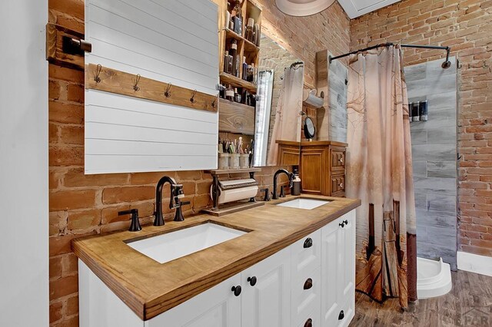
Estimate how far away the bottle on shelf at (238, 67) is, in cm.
161.3
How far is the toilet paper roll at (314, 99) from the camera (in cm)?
245.5
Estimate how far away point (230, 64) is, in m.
1.556
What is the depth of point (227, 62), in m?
1.527
